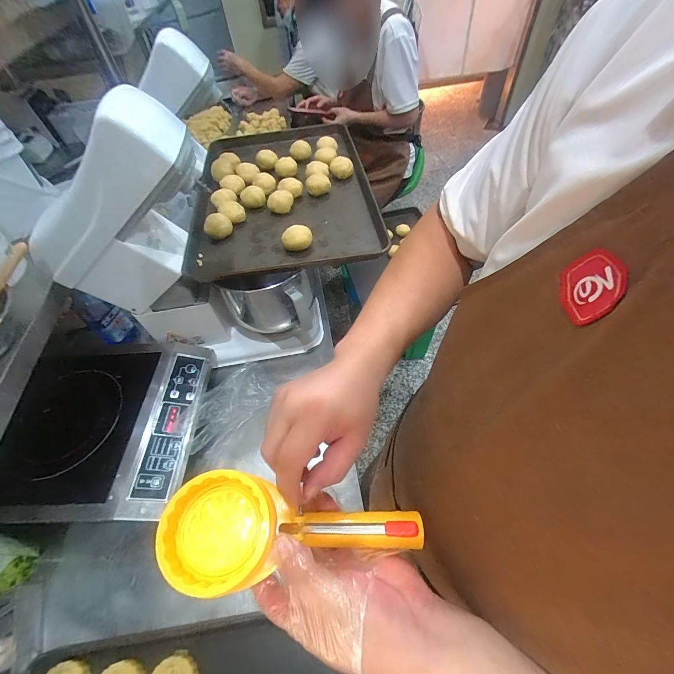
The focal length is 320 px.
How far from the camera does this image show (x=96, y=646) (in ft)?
1.629

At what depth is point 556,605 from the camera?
0.192m

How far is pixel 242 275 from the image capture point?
60.1 centimetres

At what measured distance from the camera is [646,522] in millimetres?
152

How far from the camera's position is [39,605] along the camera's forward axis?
1.846 ft

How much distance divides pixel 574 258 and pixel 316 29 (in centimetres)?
205.3

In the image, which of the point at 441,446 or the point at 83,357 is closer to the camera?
the point at 441,446

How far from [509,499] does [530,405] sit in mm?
66

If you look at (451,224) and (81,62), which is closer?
(451,224)

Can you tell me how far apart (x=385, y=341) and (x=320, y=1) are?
2.008 metres

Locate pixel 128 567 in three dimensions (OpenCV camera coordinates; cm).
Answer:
(-36.8, 40.9, 56.8)

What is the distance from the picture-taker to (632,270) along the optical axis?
6.70 inches

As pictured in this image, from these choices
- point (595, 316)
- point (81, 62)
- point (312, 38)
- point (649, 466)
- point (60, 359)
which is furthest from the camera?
point (312, 38)

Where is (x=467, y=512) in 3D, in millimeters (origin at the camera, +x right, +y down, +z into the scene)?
(100, 136, 247)

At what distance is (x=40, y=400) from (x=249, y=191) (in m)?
0.622

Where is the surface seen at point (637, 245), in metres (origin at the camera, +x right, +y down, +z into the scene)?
(0.160, -0.049, 0.170)

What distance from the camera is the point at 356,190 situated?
0.783 m

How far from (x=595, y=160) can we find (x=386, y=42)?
1.260m

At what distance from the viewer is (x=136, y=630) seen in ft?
1.695

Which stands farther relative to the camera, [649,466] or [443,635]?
[443,635]

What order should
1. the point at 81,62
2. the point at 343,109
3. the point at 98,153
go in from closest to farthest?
the point at 98,153, the point at 81,62, the point at 343,109

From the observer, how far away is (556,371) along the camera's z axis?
0.193 metres

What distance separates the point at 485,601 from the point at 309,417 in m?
0.194
